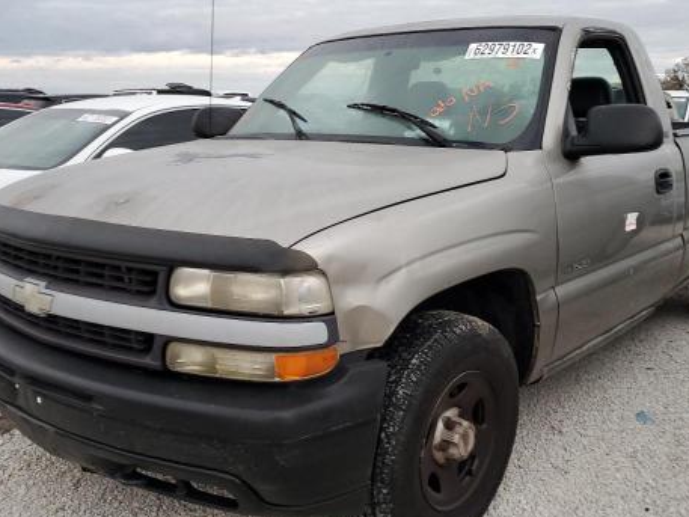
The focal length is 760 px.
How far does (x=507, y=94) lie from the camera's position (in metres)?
3.02

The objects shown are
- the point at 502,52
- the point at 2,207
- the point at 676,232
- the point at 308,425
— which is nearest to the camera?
the point at 308,425

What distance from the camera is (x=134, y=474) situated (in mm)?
2266

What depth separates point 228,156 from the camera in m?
2.94

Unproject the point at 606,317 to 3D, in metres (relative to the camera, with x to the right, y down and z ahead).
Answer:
(1.16, 0.26, 3.32)

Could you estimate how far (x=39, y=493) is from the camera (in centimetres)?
295

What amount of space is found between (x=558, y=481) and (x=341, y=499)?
1.23 metres

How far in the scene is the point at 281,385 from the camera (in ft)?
6.59

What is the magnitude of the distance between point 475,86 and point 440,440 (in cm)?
145

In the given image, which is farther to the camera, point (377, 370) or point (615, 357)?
point (615, 357)

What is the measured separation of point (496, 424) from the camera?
266 centimetres

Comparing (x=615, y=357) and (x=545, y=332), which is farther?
(x=615, y=357)

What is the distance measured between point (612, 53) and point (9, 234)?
2.92 meters

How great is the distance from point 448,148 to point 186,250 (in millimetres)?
1216

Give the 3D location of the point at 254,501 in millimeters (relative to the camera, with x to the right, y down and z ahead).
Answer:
(-247, 665, 2085)

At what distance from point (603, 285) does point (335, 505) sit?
65.1 inches

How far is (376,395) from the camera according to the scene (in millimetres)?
2092

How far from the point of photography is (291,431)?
1.95 metres

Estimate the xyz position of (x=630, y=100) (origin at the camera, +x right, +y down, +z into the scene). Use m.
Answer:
(1.48, -0.82, 3.86)

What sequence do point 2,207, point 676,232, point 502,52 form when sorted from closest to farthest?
1. point 2,207
2. point 502,52
3. point 676,232

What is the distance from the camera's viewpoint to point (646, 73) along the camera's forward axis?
3.88 m

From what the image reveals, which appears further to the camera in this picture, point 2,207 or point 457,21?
point 457,21

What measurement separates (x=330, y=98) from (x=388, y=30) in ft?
1.77
